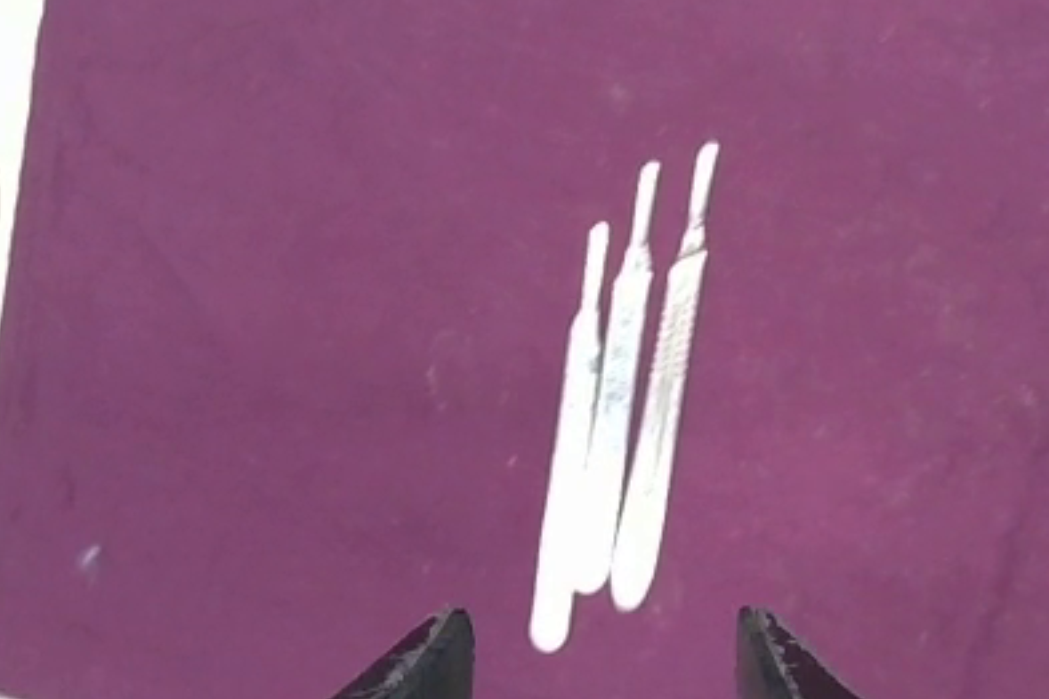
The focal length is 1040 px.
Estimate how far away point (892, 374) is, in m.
0.295
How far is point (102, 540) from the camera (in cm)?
31.7
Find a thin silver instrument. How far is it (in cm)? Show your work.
Location: (660, 422)
Edge pixels: (625, 610), (717, 144)
Apparent span = √((717 - 625)² + (610 - 144)²) = 475 px
Actual span ≈ 13.7 cm
Distance from the camera = focal length · actual span / apparent span = 1040 · 13.7 / 475 = 30.0 cm
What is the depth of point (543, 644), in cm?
31.4
